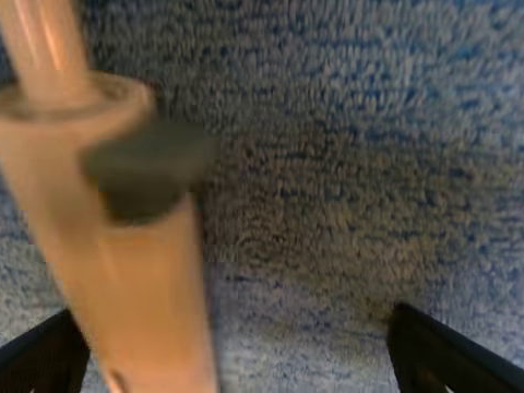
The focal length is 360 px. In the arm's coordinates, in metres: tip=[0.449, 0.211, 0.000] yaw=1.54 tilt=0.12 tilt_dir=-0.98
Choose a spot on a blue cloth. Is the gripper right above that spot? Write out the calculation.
Blue cloth: pixel (392, 109)
Going straight down, the gripper lands at: (236, 306)
Gap right in the image ≈ 0.031 m
Gap up in the image ≈ 0.059 m
Image right, in the arm's axes = (cos(yaw), sin(yaw)) = (cos(1.54), sin(1.54)) = (0.031, 1.000)
Image up, in the arm's axes = (-sin(yaw), cos(yaw)) = (-1.000, 0.031)
Move = gap right × image right + gap up × image up = 0.031 × (0.031, 1.000) + 0.059 × (-1.000, 0.031) = (-0.058, 0.033) m
Goal = tip + move = (0.449, 0.211) + (-0.058, 0.033) = (0.391, 0.244) m
Distance to move = √((-0.058)² + 0.033²) = 0.067 m
Lined up (within 0.02 m)? 0.067 ≥ 0.02, so no
